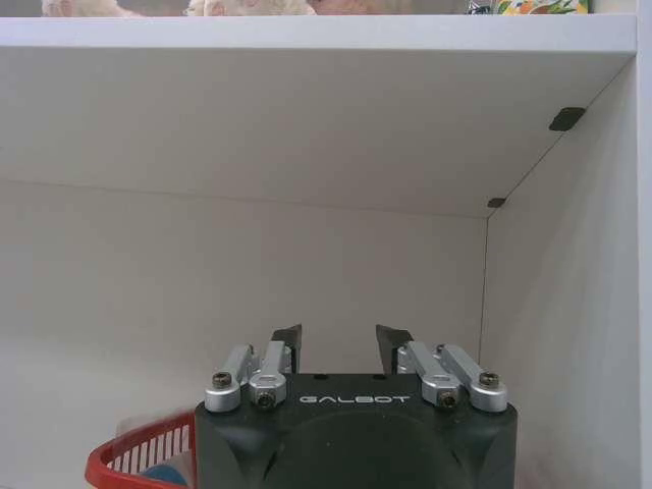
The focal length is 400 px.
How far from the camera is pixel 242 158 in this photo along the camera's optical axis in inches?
12.35

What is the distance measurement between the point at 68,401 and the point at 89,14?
369 millimetres

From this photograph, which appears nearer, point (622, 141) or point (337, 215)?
point (622, 141)

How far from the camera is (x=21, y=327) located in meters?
0.440

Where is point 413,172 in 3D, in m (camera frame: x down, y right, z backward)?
(-0.056, 0.068, -0.297)

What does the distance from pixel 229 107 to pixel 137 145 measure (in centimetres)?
11.8

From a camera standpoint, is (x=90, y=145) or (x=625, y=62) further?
(x=90, y=145)

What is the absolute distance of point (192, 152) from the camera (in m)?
0.316

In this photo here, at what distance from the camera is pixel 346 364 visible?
376 millimetres

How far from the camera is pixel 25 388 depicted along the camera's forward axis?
0.424m

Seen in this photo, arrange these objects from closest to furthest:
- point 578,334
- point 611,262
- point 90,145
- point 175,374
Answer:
point 611,262
point 578,334
point 90,145
point 175,374

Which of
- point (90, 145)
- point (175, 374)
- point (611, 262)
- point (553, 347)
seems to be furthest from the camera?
point (175, 374)

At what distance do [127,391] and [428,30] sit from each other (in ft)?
1.363

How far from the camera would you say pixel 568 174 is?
207 millimetres

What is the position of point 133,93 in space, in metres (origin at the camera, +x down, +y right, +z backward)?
(-0.092, -0.112, -0.237)

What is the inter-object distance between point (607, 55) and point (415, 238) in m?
0.241

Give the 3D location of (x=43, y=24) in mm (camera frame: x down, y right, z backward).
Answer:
(-116, -145, -206)

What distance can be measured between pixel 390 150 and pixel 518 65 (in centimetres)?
10.3

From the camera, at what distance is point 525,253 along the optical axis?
0.873 feet

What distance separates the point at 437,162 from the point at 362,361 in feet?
0.649

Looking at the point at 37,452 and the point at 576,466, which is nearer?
the point at 576,466

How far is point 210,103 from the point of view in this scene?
237 millimetres

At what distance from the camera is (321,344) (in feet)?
1.259
